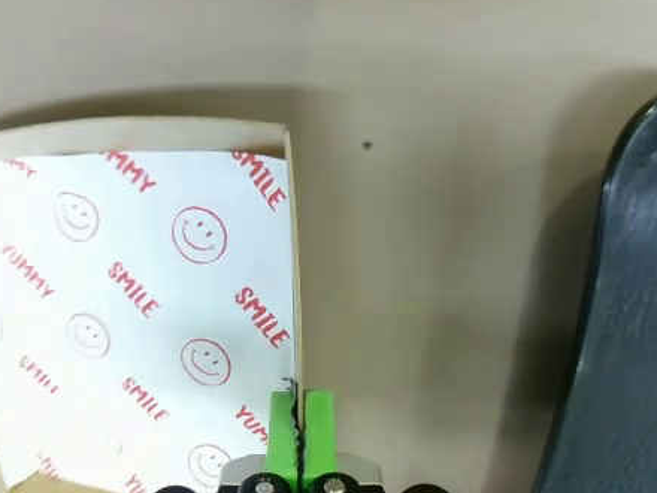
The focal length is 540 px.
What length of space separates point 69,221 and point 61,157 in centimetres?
2.0

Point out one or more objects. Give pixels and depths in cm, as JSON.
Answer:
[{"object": "empty box", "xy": [111, 339], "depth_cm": 16.5}]

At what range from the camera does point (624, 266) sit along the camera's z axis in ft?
0.506

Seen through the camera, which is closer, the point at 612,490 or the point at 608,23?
the point at 608,23

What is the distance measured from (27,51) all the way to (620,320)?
0.212 meters

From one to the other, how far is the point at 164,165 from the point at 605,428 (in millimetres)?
174

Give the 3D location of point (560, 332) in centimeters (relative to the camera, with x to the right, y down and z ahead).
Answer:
(7.7, 2.7, 16.7)

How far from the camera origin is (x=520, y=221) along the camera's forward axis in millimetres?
157

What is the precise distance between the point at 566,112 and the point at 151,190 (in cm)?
12.5

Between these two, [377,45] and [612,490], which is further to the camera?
[612,490]

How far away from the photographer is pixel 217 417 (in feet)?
0.563

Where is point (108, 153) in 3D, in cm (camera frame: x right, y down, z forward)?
(-6.5, -2.9, 15.1)

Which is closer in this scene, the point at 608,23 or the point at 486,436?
the point at 608,23

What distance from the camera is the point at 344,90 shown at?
149 millimetres

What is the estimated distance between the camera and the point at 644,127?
0.392ft

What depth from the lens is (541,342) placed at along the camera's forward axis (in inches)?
6.62

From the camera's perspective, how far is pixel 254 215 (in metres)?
0.156

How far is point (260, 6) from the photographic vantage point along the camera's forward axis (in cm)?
14.3
